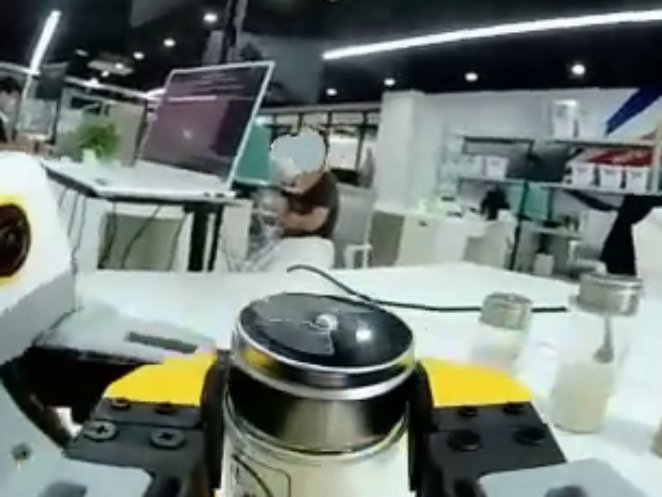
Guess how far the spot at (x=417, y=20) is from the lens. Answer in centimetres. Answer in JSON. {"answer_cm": 433.8}
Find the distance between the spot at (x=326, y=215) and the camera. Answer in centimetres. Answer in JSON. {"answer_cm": 236.5}
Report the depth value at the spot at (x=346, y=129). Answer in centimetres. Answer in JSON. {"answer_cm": 592.5}
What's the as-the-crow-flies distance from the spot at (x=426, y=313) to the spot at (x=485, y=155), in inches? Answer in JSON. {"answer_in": 201.2}
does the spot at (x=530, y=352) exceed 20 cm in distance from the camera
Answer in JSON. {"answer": true}
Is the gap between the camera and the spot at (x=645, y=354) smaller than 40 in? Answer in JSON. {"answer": true}
